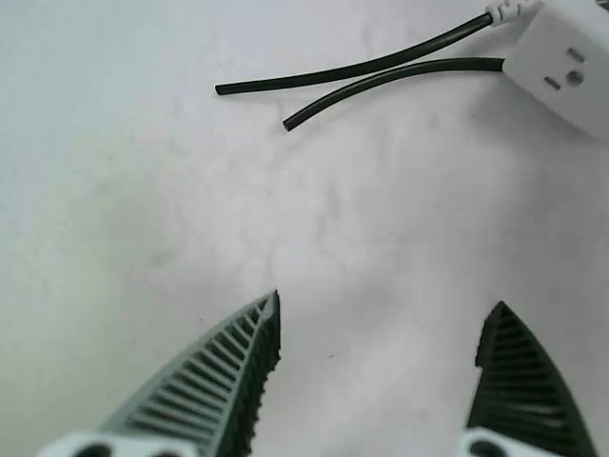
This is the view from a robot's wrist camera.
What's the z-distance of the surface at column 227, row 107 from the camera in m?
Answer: 0.21 metres
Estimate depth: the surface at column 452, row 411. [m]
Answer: 0.15 metres
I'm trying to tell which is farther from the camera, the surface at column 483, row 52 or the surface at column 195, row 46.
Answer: The surface at column 195, row 46
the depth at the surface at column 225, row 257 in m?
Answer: 0.19 metres
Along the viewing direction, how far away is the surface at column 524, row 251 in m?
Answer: 0.16 metres
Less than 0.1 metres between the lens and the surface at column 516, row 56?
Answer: No
